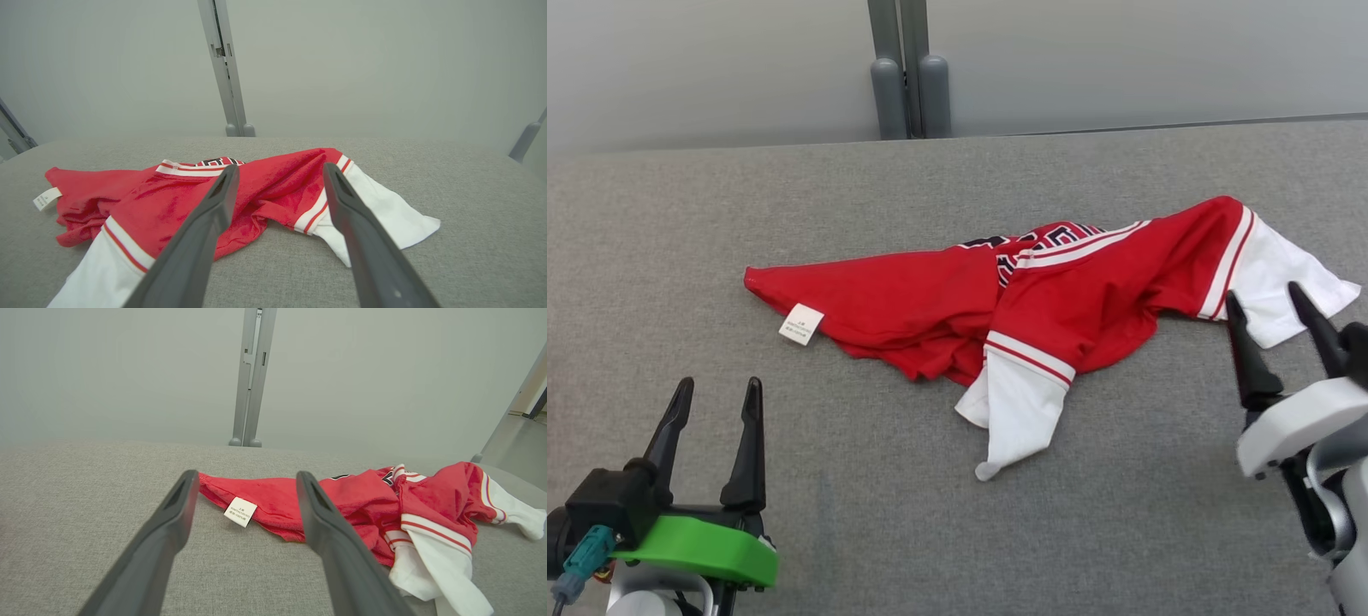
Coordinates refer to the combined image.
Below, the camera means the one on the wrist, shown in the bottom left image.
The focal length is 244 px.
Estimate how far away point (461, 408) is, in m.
0.83
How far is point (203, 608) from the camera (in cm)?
18.9
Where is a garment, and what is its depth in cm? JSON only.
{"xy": [354, 503], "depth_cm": 23.9}
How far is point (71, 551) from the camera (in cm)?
21.7
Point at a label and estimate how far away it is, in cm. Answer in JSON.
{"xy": [240, 511], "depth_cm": 25.0}
